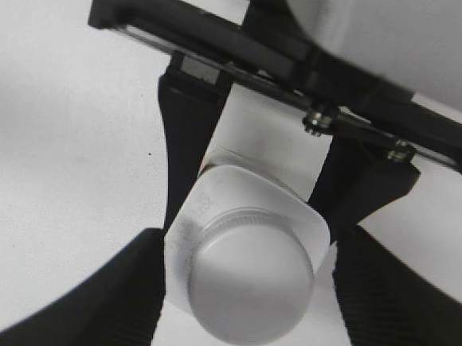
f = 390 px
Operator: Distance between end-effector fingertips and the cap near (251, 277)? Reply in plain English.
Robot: The cap near (251, 277) lies roughly 0.014 metres from the fingertips.
